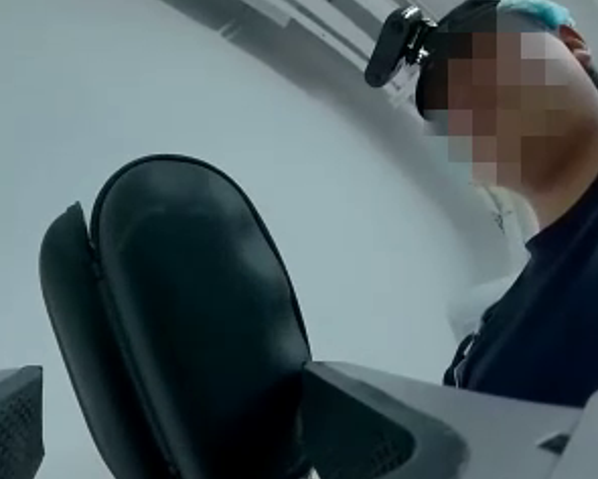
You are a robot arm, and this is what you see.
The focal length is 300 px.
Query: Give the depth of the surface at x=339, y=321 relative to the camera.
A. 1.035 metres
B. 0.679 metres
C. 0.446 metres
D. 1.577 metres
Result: A
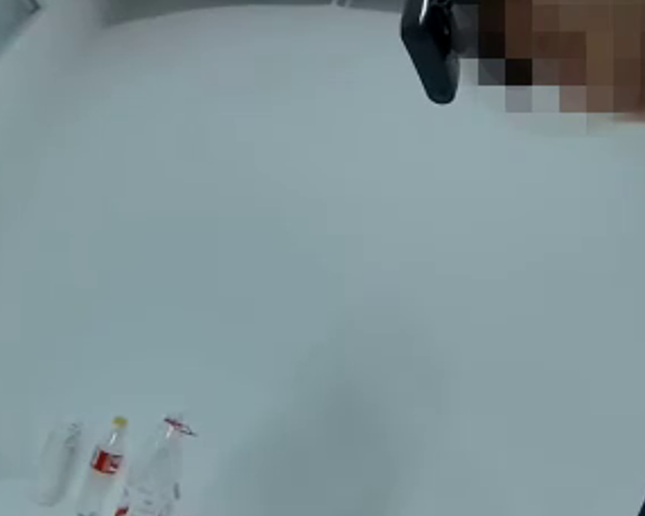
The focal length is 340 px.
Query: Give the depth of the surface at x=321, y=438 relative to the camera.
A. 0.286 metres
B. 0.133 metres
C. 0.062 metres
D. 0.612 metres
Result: D
